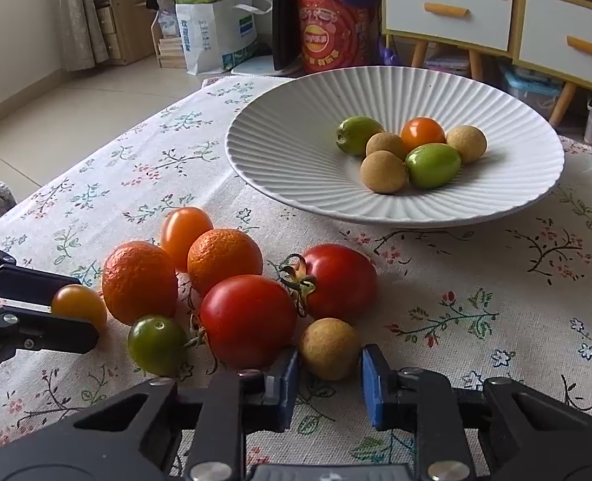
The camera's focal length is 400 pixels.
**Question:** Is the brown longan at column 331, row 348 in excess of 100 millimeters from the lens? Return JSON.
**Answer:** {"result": true}

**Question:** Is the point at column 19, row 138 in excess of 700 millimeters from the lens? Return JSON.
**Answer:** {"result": true}

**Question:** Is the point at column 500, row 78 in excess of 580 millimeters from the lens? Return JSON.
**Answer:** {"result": true}

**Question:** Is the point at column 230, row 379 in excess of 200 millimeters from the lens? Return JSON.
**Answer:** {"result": false}

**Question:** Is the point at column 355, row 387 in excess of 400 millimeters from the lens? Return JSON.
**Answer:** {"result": false}

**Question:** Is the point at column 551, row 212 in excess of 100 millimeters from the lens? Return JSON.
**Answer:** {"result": true}

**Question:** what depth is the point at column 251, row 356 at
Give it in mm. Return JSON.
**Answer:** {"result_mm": 152}

